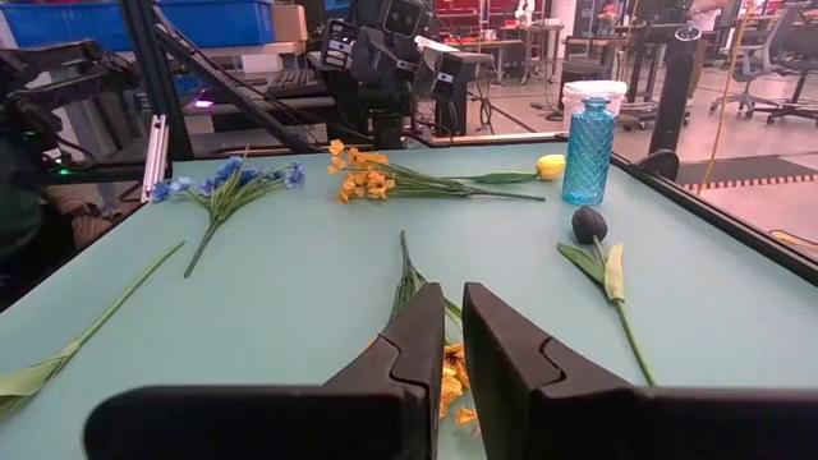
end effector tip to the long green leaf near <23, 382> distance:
359 millimetres
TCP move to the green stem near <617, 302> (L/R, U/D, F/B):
166 millimetres right, 129 millimetres down and 221 millimetres forward
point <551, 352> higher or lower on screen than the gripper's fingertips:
lower
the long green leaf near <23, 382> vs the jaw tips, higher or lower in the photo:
lower
